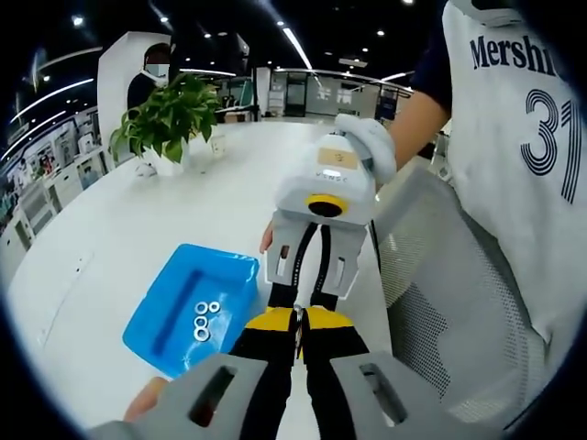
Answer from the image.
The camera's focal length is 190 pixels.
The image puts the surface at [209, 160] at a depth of 26.2 inches.
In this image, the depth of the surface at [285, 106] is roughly 215.1 inches.
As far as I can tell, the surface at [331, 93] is 196.2 inches from the camera.
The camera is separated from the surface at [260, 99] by 208.1 inches.
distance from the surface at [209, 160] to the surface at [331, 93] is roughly 230.3 inches
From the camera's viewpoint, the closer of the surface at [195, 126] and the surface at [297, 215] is the surface at [297, 215].
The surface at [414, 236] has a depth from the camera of 11.5 inches.
